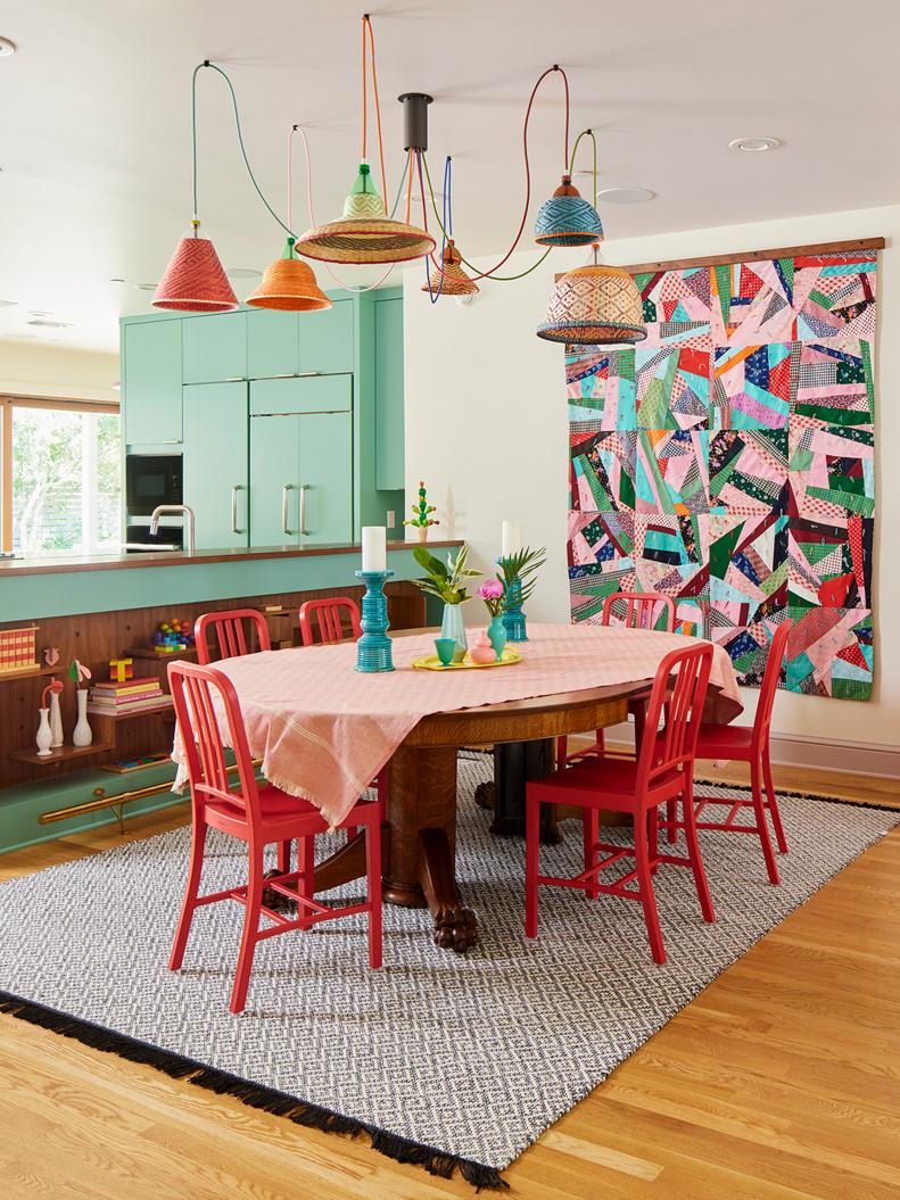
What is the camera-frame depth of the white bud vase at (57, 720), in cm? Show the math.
Opposite edges: (53, 692), (58, 748)
Physical size across the line of sight: about 20.6 cm
Apparent size = sqrt((58 - 53)^2 + (748 - 692)^2) = 56 px
Focal length: about 1150 px
Depth = focal length * physical size / apparent size = 1150 * 20.6 / 56 = 423.0 cm
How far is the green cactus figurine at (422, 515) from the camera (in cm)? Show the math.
Opposite edges: (423, 480), (405, 530)
Physical size across the line of sight: about 28.4 cm
Apparent size = sqrt((423 - 405)^2 + (530 - 480)^2) = 53 px
Depth = focal length * physical size / apparent size = 1150 * 28.4 / 53 = 616.2 cm
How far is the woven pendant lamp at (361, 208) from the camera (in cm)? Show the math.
Opposite edges: (368, 164), (296, 252)
Physical size across the line of sight: about 28.7 cm
Apparent size = sqrt((368 - 296)^2 + (252 - 164)^2) = 114 px
Depth = focal length * physical size / apparent size = 1150 * 28.7 / 114 = 289.5 cm
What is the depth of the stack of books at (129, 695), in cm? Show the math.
Opposite edges: (88, 704), (170, 695)
Physical size across the line of sight: about 31.0 cm
Apparent size = sqrt((170 - 88)^2 + (704 - 695)^2) = 82 px
Depth = focal length * physical size / apparent size = 1150 * 31.0 / 82 = 434.8 cm
